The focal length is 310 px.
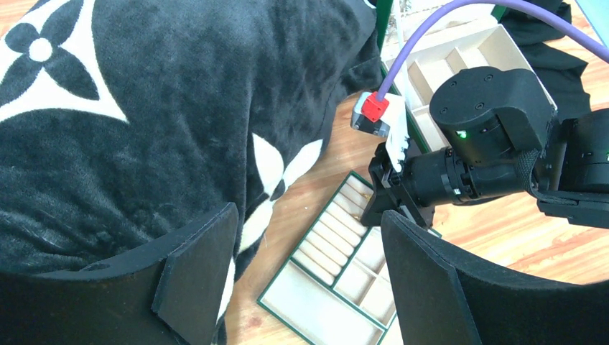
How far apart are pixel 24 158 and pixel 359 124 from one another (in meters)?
0.271

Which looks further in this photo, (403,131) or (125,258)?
(403,131)

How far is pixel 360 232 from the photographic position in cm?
42.1

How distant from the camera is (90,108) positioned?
235 mm

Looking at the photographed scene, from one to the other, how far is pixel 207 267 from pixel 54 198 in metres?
0.187

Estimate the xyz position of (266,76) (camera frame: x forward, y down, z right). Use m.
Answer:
(0.285, -0.091, -0.040)

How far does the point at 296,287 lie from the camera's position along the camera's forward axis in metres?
0.403

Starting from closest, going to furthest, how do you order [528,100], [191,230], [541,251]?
[191,230] < [528,100] < [541,251]

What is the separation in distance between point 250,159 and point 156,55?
0.378ft

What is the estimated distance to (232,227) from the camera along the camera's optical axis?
0.142 meters

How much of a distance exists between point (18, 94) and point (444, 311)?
0.313 m

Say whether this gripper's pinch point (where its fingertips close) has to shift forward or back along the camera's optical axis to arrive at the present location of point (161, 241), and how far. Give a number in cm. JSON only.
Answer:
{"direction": "back", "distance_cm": 5.4}

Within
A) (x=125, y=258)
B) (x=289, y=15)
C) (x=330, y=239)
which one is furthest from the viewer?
(x=330, y=239)

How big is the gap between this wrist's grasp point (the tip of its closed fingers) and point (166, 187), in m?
0.147

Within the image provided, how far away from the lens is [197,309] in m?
0.099

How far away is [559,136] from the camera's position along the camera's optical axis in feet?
0.815

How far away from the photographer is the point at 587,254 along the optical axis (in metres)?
0.465

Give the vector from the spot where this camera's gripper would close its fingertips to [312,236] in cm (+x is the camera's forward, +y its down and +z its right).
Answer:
(26.4, 6.2, 0.3)

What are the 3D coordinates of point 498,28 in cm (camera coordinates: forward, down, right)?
(49.6, -23.8, 30.4)

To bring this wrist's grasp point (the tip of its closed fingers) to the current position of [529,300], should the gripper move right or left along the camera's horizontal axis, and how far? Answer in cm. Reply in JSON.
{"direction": "right", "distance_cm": 3.6}

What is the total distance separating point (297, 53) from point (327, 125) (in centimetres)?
11.9

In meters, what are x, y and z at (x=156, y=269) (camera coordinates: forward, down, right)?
(0.074, 0.022, -0.037)

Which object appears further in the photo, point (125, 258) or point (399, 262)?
point (399, 262)

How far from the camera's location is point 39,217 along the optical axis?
216mm

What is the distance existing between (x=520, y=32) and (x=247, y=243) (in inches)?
23.08

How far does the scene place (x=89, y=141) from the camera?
0.232 meters

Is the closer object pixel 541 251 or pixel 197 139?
pixel 197 139
